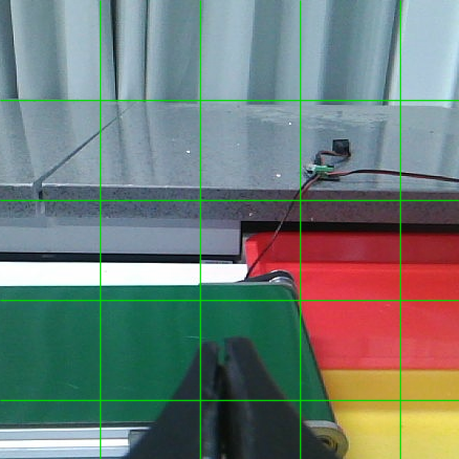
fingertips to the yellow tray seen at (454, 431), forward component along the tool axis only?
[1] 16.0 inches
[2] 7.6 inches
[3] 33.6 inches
2
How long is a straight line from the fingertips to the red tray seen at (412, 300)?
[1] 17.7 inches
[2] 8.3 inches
1
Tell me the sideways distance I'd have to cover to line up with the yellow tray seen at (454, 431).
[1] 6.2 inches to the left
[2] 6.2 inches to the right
2
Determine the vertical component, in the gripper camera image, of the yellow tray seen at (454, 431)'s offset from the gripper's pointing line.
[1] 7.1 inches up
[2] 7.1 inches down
2
